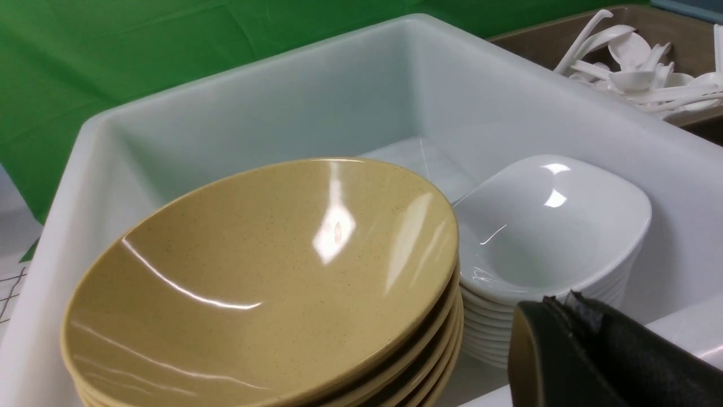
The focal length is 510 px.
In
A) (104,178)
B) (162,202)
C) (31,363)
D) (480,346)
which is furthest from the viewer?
(162,202)

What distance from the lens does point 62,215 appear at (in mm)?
378

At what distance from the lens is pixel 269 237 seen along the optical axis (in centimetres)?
38.5

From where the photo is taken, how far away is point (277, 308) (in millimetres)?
365

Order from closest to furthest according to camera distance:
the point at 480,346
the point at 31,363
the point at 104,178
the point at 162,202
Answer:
the point at 31,363
the point at 480,346
the point at 104,178
the point at 162,202

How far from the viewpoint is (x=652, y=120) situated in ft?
1.096

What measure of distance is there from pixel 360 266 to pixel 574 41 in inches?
25.17

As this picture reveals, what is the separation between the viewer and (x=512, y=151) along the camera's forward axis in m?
0.479

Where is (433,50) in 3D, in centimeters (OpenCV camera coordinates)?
(8.0, -18.2, 58.5)

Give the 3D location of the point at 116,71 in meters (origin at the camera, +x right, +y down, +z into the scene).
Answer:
(-0.309, -0.173, 0.642)

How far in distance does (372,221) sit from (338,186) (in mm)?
42

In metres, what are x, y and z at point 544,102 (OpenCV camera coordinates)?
(0.146, -0.087, 0.414)

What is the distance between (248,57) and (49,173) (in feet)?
1.000

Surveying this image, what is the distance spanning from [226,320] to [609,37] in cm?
70.2

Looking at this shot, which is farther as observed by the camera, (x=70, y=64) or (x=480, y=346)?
(x=70, y=64)

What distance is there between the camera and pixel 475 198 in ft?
1.284

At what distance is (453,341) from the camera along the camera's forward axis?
266 millimetres

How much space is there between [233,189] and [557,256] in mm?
238

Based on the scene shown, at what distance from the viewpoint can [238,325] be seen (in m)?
0.355

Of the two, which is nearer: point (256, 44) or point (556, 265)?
point (556, 265)

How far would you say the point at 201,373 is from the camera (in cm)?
31.4

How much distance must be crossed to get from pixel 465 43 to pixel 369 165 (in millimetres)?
224

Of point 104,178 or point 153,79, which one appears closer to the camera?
point 104,178
